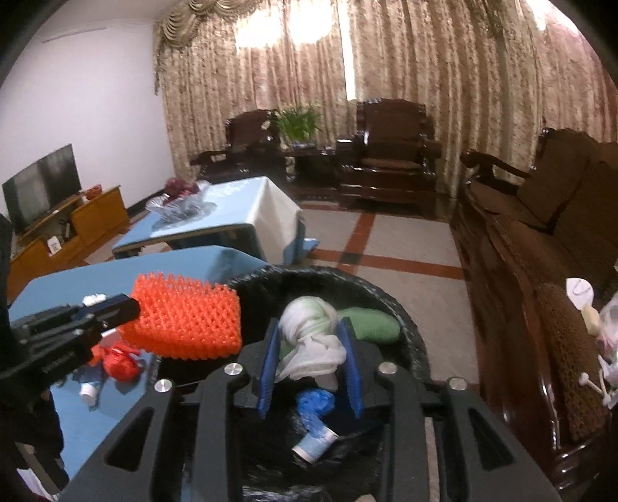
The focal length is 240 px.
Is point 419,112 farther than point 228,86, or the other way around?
point 228,86

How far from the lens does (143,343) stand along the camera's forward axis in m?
0.14

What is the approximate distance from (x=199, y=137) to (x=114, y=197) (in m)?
1.55

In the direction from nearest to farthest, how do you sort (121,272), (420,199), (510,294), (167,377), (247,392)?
(247,392), (167,377), (121,272), (510,294), (420,199)

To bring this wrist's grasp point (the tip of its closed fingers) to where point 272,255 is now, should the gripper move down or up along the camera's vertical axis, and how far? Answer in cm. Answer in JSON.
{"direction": "up", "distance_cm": 6.5}

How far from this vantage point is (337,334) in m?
0.12

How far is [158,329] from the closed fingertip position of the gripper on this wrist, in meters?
0.12

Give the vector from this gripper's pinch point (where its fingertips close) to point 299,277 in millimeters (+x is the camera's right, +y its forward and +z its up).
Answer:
(-16, 245, 15)

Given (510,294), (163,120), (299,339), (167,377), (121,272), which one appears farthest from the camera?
(163,120)

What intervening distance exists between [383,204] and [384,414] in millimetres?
2133

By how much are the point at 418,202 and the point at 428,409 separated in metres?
1.91

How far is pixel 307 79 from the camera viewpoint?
6.786 ft

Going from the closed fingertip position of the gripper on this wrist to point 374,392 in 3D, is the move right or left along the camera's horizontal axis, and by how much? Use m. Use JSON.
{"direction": "right", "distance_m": 0.020}

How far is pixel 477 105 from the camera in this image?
1.57 metres

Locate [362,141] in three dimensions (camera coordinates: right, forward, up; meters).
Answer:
(0.511, 2.014, 1.162)

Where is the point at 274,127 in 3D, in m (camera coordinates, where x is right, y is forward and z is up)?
(-0.391, 2.393, 1.565)

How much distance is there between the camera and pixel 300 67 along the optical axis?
2006mm

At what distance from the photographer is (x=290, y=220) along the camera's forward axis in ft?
3.74

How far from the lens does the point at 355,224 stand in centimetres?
172.6

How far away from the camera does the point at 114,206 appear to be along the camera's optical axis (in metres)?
2.24

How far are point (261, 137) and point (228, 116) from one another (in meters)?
0.80

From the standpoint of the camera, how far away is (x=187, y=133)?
9.849 ft

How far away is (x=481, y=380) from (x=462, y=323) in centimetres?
30.4

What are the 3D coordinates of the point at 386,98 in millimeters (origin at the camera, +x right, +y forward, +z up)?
(810, 1946, 1726)

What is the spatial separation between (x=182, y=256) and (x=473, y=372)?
100.8 cm

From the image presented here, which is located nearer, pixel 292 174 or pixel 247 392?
pixel 247 392

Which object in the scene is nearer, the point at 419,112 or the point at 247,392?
the point at 247,392
